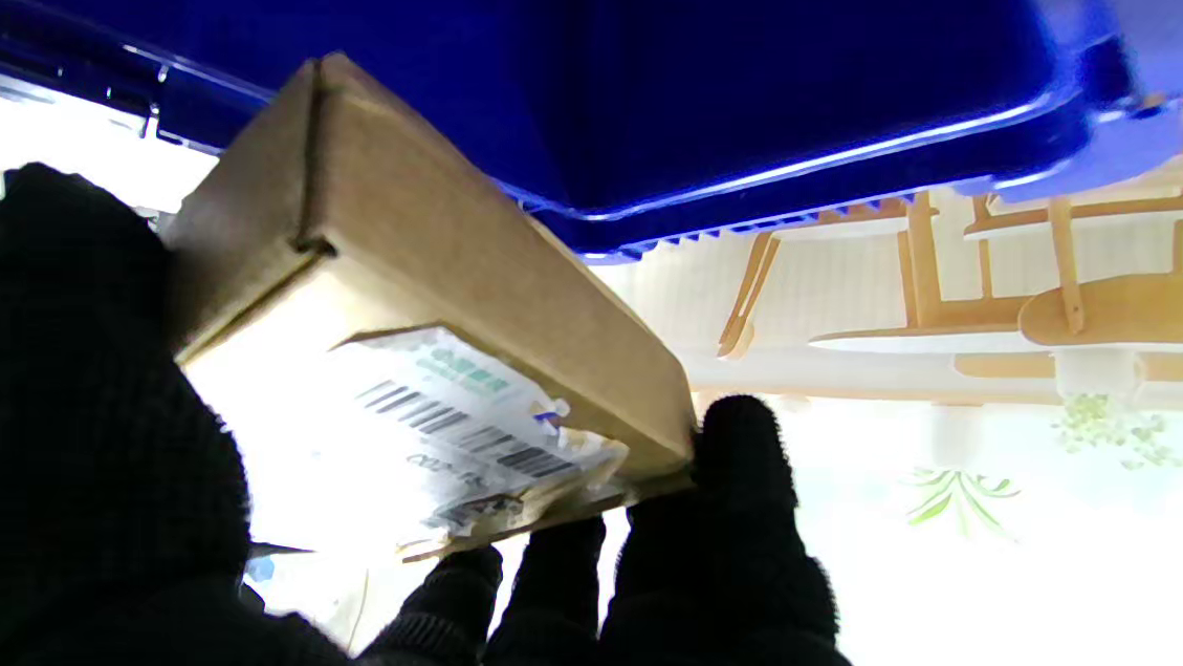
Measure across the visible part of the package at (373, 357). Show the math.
Real size ~ 9.5 cm
Opposite edges: (195, 190), (547, 521)
Size in the image = sqrt((547 - 195)**2 + (521 - 190)**2) = 483 px
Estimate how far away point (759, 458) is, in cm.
11.8
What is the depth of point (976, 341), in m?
0.47
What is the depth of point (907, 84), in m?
0.16
